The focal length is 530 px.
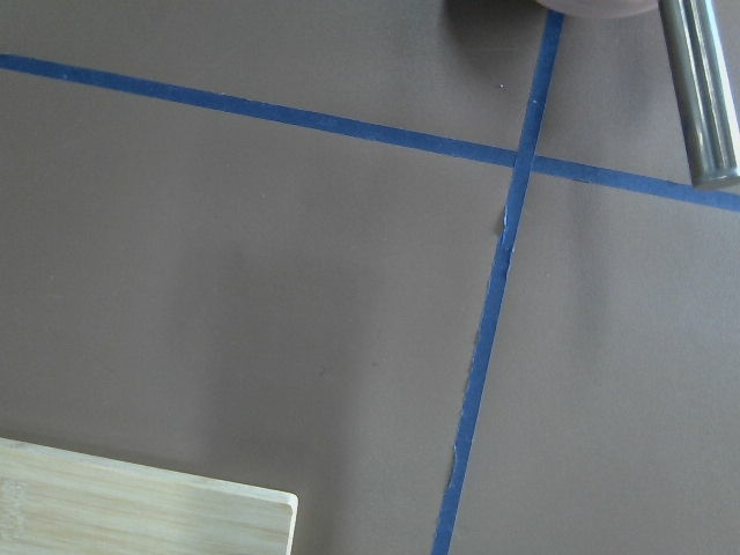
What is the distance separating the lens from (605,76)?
324 mm

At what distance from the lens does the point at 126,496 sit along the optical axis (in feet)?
1.065

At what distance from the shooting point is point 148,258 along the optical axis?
338mm

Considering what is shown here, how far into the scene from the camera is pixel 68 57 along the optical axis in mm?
337

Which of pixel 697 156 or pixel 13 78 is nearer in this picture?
pixel 697 156

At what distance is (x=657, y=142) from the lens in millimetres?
323

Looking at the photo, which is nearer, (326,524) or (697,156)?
(697,156)

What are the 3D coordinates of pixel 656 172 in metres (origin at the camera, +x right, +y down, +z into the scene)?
(0.172, -0.062, 0.324)

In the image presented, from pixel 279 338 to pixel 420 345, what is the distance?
0.088 meters

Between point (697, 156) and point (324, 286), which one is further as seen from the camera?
point (324, 286)

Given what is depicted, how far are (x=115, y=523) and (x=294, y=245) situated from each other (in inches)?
7.93

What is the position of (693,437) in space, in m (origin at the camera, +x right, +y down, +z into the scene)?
(0.197, 0.099, 0.326)

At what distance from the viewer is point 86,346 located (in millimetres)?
341

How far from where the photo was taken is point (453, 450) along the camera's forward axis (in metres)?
0.332

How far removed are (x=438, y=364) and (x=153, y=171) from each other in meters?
0.216

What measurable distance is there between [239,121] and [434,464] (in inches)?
9.66

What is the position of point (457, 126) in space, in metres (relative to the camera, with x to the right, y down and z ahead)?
(0.053, -0.092, 0.328)

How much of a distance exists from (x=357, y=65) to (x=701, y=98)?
0.191 meters

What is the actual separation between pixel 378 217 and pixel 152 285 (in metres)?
0.149

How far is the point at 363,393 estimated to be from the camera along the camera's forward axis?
1.096ft

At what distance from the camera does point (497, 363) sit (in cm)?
33.0
